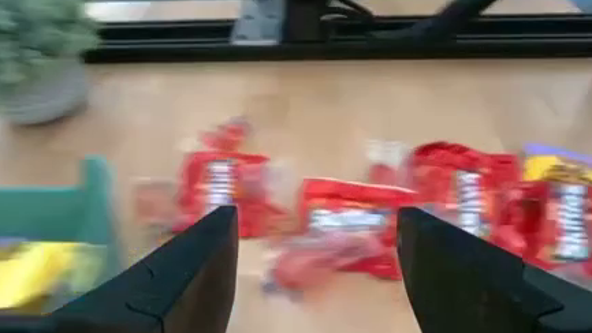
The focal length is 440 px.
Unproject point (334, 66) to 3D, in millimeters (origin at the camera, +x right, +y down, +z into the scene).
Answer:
(42, -112, 490)

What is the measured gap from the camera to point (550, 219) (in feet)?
0.99

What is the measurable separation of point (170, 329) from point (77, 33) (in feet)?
1.28

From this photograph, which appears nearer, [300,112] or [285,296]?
[285,296]

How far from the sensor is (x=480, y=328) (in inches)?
2.81

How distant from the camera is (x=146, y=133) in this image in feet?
1.36

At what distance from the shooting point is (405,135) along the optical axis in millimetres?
398

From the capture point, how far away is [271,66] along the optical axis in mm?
495

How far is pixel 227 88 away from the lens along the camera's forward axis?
0.47m

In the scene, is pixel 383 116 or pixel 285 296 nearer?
pixel 285 296

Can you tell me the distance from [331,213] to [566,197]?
0.537ft

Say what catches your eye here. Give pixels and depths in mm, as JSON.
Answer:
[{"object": "red packets", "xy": [335, 225], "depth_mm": 307}]

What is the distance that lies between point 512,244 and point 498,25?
0.32 metres

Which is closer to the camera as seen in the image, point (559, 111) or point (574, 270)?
point (574, 270)

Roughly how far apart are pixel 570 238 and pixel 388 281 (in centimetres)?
12.2

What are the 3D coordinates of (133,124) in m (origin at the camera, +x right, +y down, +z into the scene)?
(-0.158, -0.041, 0.424)

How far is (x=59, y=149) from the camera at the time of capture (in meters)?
0.40

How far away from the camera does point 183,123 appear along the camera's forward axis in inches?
16.66
